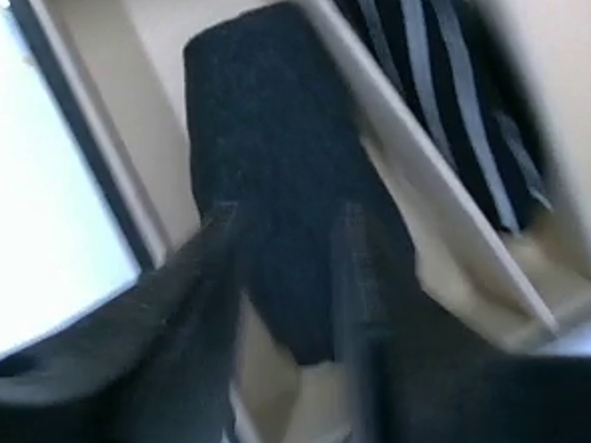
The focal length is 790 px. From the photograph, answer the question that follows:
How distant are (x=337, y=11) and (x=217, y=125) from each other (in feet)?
0.14

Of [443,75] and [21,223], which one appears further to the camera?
[21,223]

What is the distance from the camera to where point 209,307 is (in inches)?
4.74

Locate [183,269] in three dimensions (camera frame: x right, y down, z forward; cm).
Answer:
(-1.5, 0.6, 11.1)

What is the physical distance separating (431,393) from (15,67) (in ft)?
0.68

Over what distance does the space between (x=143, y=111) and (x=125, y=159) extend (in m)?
0.03

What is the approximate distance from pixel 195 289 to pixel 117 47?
0.15 meters

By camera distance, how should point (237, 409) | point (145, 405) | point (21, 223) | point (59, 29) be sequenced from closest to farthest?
point (145, 405) → point (59, 29) → point (237, 409) → point (21, 223)

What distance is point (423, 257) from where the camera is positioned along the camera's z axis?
25.8cm

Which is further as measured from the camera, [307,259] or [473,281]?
[473,281]

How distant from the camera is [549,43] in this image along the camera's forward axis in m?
0.26

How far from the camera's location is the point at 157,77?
24.5 centimetres

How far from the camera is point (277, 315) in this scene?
223 mm

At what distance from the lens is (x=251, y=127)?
0.688ft

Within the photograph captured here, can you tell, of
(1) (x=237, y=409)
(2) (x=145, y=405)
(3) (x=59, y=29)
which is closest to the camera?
(2) (x=145, y=405)

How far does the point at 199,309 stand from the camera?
112mm

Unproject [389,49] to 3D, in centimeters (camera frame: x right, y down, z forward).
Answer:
(2.6, -4.7, 21.3)

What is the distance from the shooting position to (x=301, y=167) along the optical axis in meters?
0.21

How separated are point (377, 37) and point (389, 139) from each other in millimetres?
31

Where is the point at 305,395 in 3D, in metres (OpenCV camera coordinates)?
(0.003, 0.054, 0.255)

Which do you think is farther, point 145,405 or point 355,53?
point 355,53

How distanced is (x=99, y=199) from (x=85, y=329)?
16.7cm

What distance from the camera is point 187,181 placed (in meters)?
0.25
